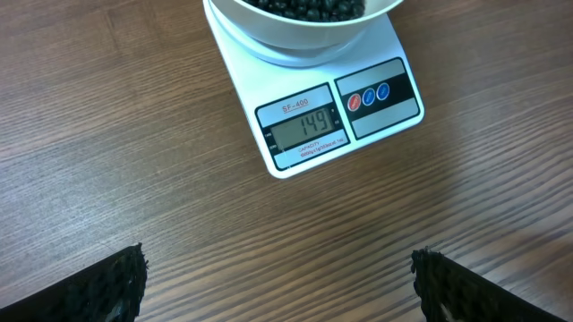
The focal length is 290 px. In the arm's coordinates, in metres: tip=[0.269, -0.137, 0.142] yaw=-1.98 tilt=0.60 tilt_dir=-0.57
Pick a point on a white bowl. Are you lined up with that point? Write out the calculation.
White bowl: pixel (283, 32)
Spot straight below the gripper: (265, 225)
Gap right in the image: about 0.004 m
Gap up in the image: about 0.121 m
Image right, in the arm's axes = (cos(yaw), sin(yaw)) = (cos(-1.98), sin(-1.98)) = (-0.398, -0.917)
Image up, in the arm's axes = (-sin(yaw), cos(yaw)) = (0.917, -0.398)
Move = gap right * image right + gap up * image up = 0.004 * (-0.398, -0.917) + 0.121 * (0.917, -0.398) = (0.109, -0.052) m
New position = tip + move = (0.269, -0.137) + (0.109, -0.052) = (0.378, -0.189) m
Distance to move = sqrt(0.109^2 + (-0.052)^2) = 0.121 m
Lined up (within 0.02 m)? 0.121 >= 0.02, so no
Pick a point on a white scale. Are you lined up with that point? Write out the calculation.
White scale: pixel (331, 98)
Spot straight below the gripper: (265, 225)
Gap right in the image: about 0.052 m
Gap up in the image: about 0.106 m
Image right, in the arm's axes = (cos(yaw), sin(yaw)) = (cos(-1.98), sin(-1.98)) = (-0.398, -0.917)
Image up, in the arm's axes = (-sin(yaw), cos(yaw)) = (0.917, -0.398)
Move = gap right * image right + gap up * image up = 0.052 * (-0.398, -0.917) + 0.106 * (0.917, -0.398) = (0.077, -0.090) m
New position = tip + move = (0.269, -0.137) + (0.077, -0.090) = (0.346, -0.227) m
Distance to move = sqrt(0.077^2 + (-0.090)^2) = 0.118 m
Lined up (within 0.02 m)? 0.118 >= 0.02, so no
